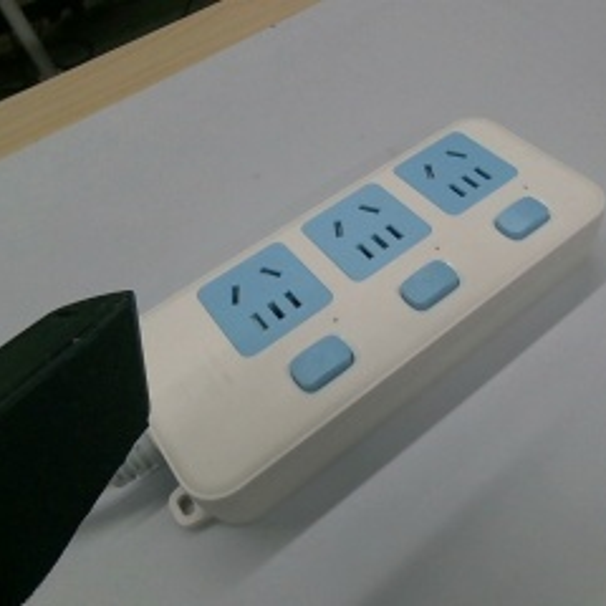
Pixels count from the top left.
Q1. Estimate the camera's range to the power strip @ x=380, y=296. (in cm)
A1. The power strip @ x=380, y=296 sits about 17.2 cm away.

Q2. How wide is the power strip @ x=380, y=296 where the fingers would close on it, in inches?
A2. Probably around 2.8 in.

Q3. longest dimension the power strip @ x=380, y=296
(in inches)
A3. 6.4 in, roughly.

